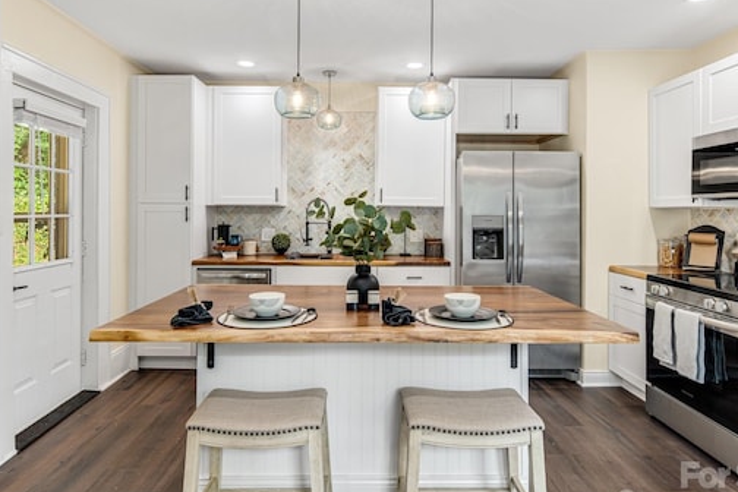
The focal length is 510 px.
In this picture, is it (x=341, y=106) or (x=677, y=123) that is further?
(x=341, y=106)

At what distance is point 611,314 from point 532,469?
253 centimetres

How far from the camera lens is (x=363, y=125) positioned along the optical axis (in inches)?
185

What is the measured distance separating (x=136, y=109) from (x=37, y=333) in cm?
192

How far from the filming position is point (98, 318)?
12.0 ft

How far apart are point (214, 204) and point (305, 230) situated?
0.85 metres

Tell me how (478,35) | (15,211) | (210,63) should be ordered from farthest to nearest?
(210,63), (478,35), (15,211)

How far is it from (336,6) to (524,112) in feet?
6.33

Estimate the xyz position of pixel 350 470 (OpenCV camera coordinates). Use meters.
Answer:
(-0.08, 0.91, 2.08)

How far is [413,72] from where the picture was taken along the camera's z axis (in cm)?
435

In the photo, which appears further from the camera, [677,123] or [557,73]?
[557,73]

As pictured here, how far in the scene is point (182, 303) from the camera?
7.02ft

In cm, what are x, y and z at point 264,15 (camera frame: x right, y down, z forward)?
(-66, -145, 316)

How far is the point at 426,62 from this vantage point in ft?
13.3

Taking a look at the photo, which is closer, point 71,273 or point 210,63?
point 71,273

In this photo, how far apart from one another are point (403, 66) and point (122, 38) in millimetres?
2137

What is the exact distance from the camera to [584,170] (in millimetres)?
3895

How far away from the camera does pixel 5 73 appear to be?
259cm

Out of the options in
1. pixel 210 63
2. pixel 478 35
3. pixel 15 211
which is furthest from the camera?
pixel 210 63

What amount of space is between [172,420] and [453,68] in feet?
11.1

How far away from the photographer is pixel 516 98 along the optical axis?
4200 millimetres

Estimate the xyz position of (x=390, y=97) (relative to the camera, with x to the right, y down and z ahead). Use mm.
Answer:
(184, -1296, 4389)

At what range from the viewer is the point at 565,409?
3.43 m
